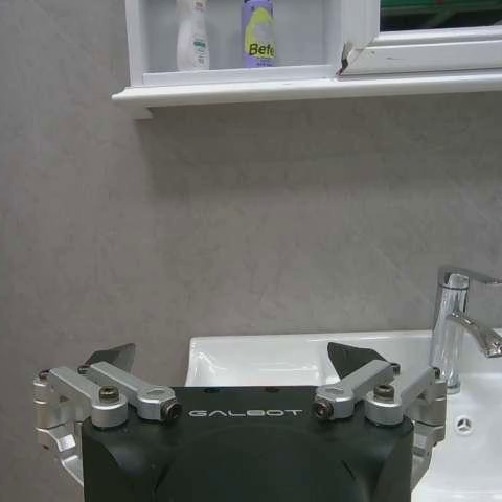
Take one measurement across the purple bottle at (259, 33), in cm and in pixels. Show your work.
True size ≈ 4.3 cm
Endpoints: (242, 34), (273, 33)
Size in pixels = √((273 - 242)² + (34 - 33)²) = 31 px
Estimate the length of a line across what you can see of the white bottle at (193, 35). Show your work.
True size ≈ 3.8 cm
Endpoints: (178, 35), (206, 35)
Size in pixels = 206 - 178 = 28 px
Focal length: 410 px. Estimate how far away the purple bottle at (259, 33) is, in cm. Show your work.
Depth = focal length × true size / size in pixels = 410 × 4.3 / 31 = 56.9 cm
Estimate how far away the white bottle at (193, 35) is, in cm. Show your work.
Depth = focal length × true size / size in pixels = 410 × 3.8 / 28 = 55.6 cm
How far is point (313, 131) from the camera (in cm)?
64.3
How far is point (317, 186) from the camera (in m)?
0.658
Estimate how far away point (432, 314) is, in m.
0.687
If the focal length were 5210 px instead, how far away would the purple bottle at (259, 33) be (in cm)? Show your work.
Depth = focal length × true size / size in pixels = 5210 × 4.3 / 31 = 722.7 cm
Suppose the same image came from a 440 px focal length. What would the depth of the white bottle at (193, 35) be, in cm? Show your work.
Depth = focal length × true size / size in pixels = 440 × 3.8 / 28 = 59.7 cm
